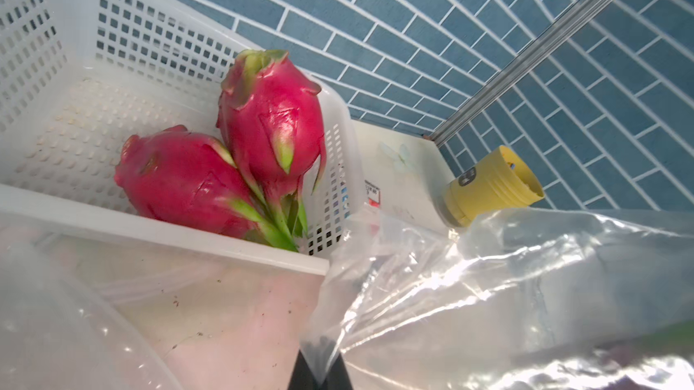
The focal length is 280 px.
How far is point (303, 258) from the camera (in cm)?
21.6
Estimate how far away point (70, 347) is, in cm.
20.0
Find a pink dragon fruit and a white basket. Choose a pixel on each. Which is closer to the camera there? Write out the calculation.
Pink dragon fruit: at (270, 122), depth ~ 21.9 cm
White basket: at (72, 60), depth ~ 29.9 cm
Compare the depths: 21.9 < 29.9
Closer to the camera: pink dragon fruit
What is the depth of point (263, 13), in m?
0.402
